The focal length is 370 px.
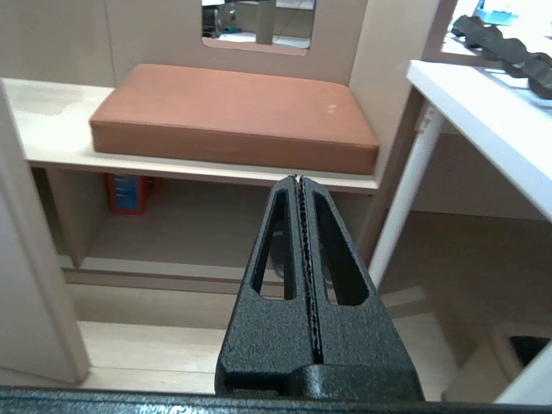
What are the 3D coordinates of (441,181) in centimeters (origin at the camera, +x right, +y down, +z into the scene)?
(68.2, -10.5, 156.5)

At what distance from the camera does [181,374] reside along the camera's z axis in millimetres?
927

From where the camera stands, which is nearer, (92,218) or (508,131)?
(508,131)

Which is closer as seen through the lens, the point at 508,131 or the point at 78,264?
the point at 508,131

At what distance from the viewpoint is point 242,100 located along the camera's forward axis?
1.03m

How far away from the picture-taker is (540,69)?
22.65 inches

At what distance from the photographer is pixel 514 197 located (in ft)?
5.41

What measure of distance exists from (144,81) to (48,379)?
812 mm

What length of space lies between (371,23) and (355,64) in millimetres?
162

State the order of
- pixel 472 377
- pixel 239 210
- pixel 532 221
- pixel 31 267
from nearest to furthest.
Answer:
1. pixel 31 267
2. pixel 472 377
3. pixel 239 210
4. pixel 532 221

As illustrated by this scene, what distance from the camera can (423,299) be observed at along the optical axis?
4.025 feet

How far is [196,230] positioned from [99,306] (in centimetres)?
37.8

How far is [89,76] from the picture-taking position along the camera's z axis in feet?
3.97

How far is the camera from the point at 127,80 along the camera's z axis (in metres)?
1.04

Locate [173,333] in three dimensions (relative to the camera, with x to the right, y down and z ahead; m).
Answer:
(-0.283, 0.348, 1.009)

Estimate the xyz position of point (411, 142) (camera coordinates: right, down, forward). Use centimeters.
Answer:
(30.4, -14.6, 85.1)

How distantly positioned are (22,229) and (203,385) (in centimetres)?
56.6

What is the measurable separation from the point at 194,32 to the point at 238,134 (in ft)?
1.61

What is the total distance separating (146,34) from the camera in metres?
1.15

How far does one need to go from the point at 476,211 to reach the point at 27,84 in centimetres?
182.0

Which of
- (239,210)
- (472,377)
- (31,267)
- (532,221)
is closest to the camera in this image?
(31,267)

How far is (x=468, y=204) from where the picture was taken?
5.419 feet

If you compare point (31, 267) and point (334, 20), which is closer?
point (31, 267)
